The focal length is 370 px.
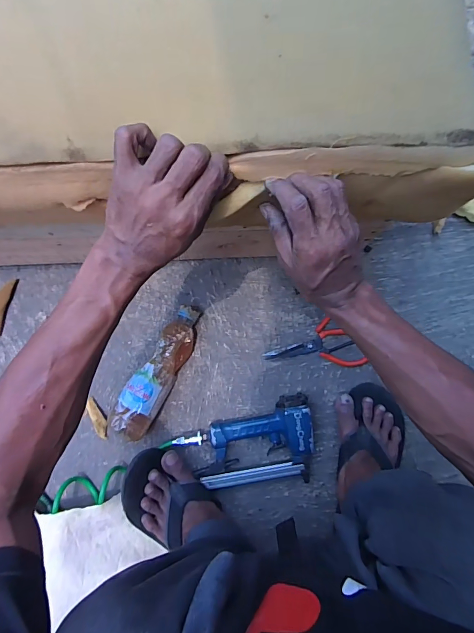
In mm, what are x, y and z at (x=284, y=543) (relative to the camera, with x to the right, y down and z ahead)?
(54, 258, 423)

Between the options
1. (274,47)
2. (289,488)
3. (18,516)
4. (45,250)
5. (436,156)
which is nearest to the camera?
(18,516)

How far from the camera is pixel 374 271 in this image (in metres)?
0.697

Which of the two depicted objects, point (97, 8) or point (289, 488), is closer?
point (97, 8)

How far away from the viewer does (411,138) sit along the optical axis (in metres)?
0.351

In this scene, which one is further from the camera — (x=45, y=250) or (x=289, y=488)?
(x=289, y=488)

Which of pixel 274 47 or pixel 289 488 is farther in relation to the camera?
pixel 289 488

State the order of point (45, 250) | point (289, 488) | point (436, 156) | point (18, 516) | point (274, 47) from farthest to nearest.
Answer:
point (289, 488)
point (45, 250)
point (436, 156)
point (274, 47)
point (18, 516)

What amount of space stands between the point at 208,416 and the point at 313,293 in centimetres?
35.3

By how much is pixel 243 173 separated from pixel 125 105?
0.118 metres

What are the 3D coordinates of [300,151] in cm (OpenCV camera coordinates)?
(5.9, -15.1, 34.0)

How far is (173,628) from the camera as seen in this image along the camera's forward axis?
232 millimetres

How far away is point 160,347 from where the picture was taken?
59.4 centimetres

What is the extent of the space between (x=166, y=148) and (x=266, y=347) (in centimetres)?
42.7

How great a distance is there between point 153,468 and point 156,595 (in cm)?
34.3

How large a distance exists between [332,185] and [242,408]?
0.423 m

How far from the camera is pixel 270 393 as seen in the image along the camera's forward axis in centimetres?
65.5

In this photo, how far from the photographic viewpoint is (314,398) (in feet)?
2.175

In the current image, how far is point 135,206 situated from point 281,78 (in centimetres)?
17.3

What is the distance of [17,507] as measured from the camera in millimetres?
299

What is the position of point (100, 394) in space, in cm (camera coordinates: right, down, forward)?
(-23.2, 13.2, 63.1)

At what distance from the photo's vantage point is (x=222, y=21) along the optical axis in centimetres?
32.2

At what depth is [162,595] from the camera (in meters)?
0.260
